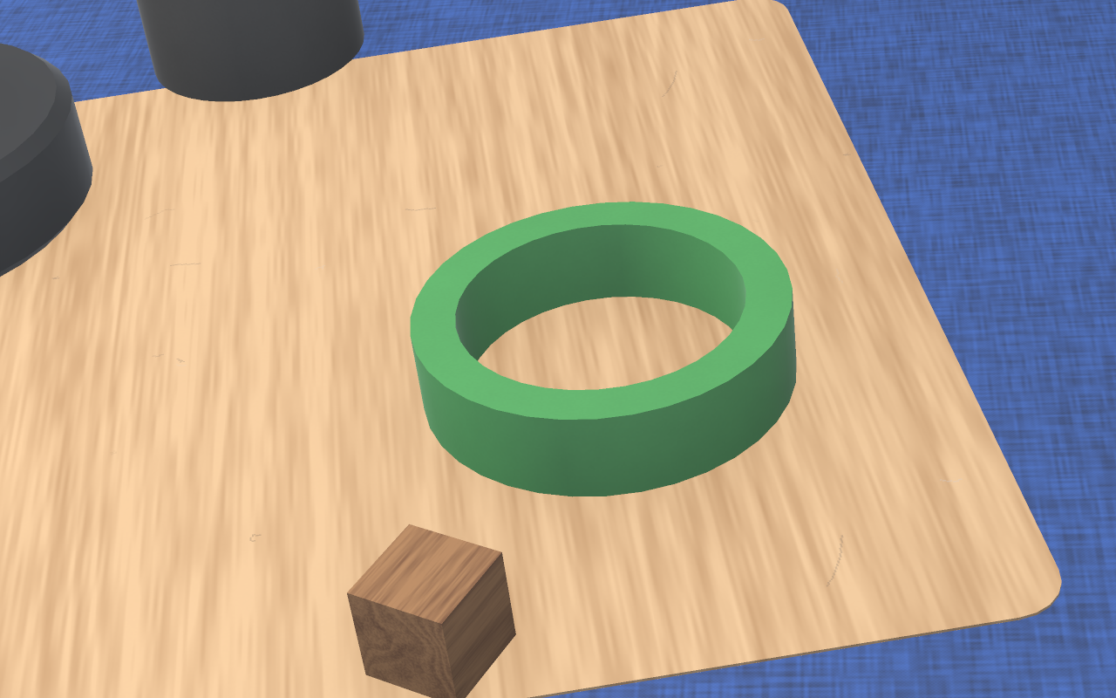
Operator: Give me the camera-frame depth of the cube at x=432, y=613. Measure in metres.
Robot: 0.432
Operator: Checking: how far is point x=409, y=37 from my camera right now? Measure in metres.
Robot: 0.720
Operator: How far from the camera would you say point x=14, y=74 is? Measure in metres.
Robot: 0.650
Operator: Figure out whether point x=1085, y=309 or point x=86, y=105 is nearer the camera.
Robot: point x=1085, y=309
